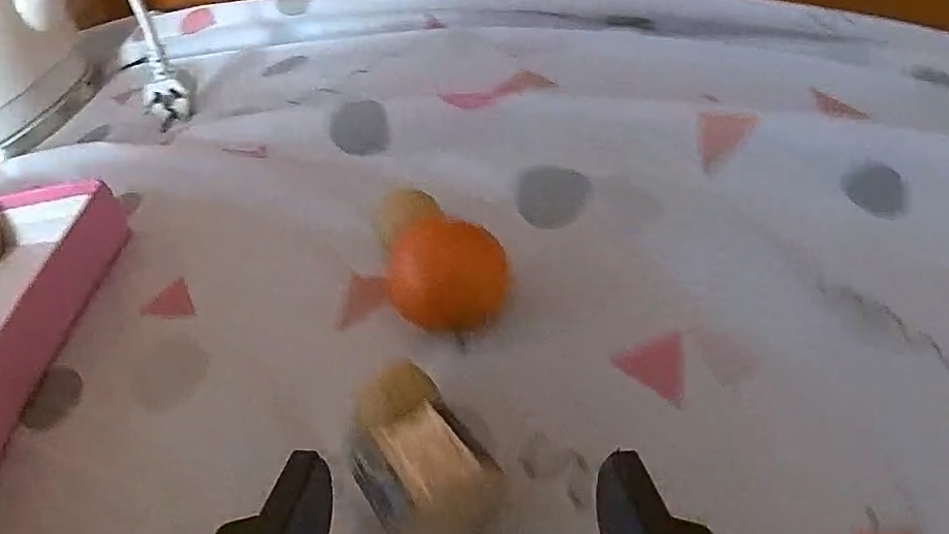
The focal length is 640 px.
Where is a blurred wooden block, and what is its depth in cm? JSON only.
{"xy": [431, 488], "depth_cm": 14.2}
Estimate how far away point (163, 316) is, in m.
0.234
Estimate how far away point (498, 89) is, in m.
0.319
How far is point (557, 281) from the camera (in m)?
0.222
